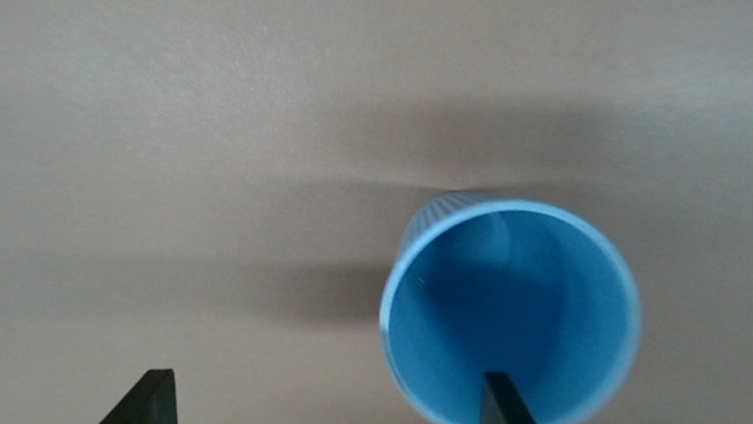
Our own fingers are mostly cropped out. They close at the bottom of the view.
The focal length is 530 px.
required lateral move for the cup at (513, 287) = Right
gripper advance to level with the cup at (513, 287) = 9.8 cm
